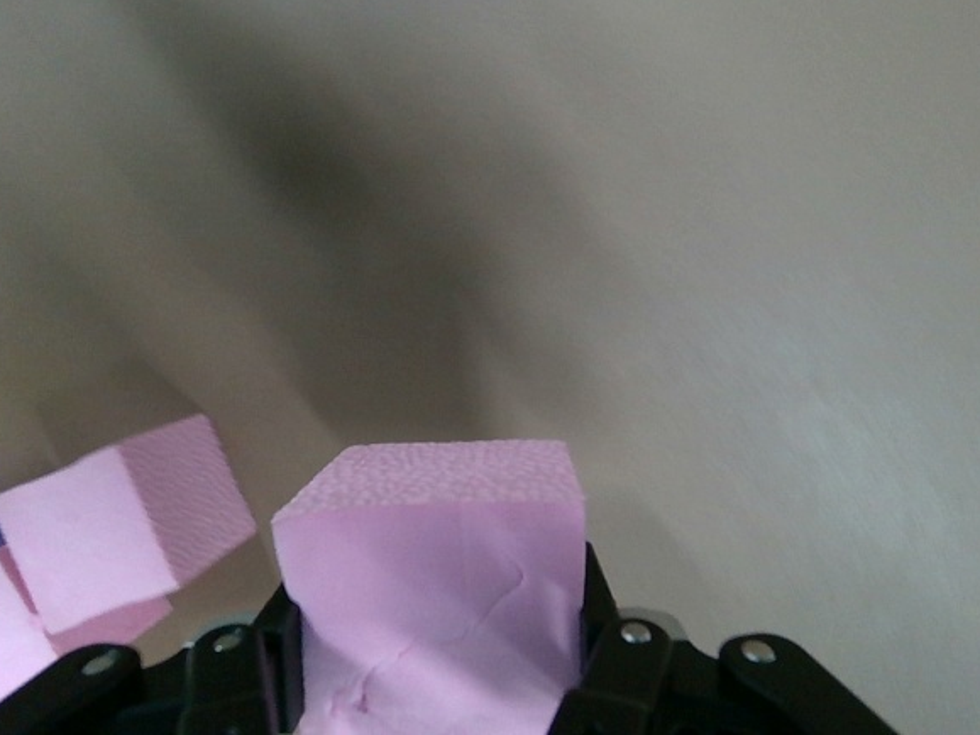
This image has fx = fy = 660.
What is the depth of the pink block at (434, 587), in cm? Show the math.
Physical size ≈ 5.7 cm
Edges: (286, 587), (583, 587)
Apparent size = 583 − 286 = 297 px
Depth = focal length × physical size / apparent size = 660 × 5.7 / 297 = 12.7 cm
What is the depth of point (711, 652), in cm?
27.0
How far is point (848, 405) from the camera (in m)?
0.253
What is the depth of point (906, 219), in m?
0.243
